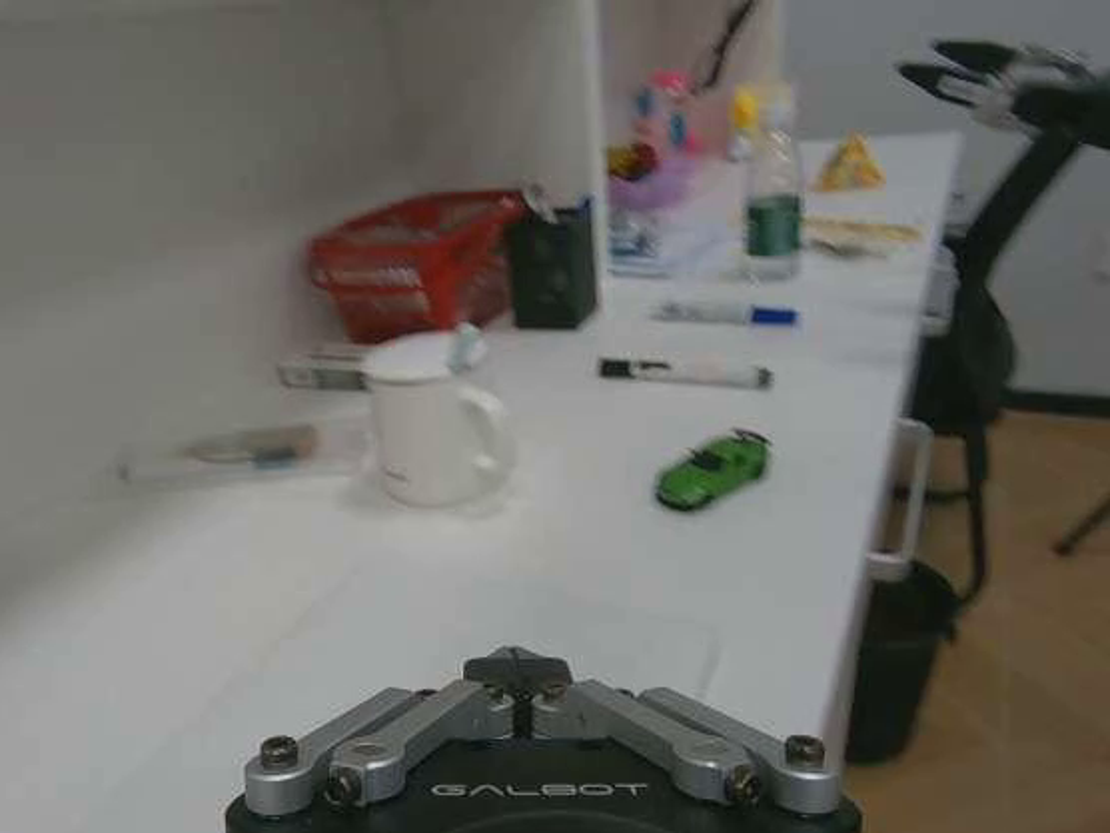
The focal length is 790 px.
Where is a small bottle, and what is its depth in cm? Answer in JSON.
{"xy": [775, 174], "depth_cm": 80.6}
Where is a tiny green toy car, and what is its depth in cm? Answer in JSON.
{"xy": [731, 460], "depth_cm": 49.5}
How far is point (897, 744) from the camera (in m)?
1.140
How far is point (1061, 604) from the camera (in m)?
1.413
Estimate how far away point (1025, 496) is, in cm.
171.3
